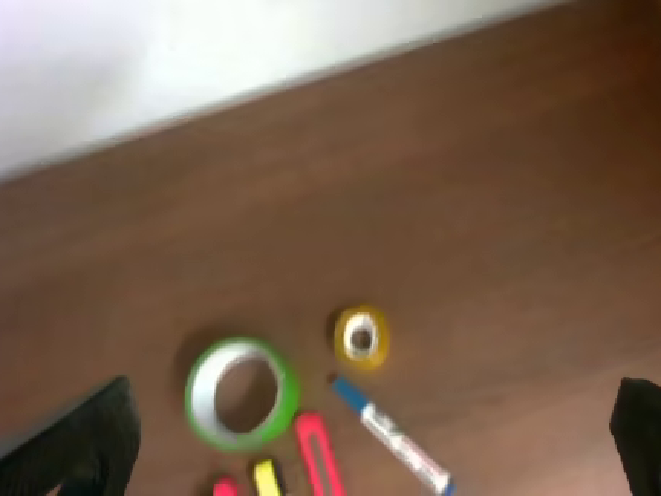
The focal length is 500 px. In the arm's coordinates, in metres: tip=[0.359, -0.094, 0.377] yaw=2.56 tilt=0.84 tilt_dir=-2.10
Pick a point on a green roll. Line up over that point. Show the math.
Green roll: at (239, 349)
Spot straight below the gripper: (404, 426)
Error right in the image ≈ -0.149 m
Error up in the image ≈ 0.063 m
Image right, in the arm's axes = (cos(yaw), sin(yaw)) = (cos(2.56), sin(2.56)) = (-0.836, 0.549)
Image up, in the arm's axes = (-sin(yaw), cos(yaw)) = (-0.549, -0.836)
Move = error right × image right + error up × image up = -0.149 × (-0.836, 0.549) + 0.063 × (-0.549, -0.836) = (0.090, -0.134) m
Target = tip + move = (0.359, -0.094) + (0.090, -0.134) = (0.449, -0.228) m
Length of the move = √(0.090² + (-0.134)²) = 0.161 m
Lined up to begin with (within 0.02 m)? 0.161 ≥ 0.02, so no
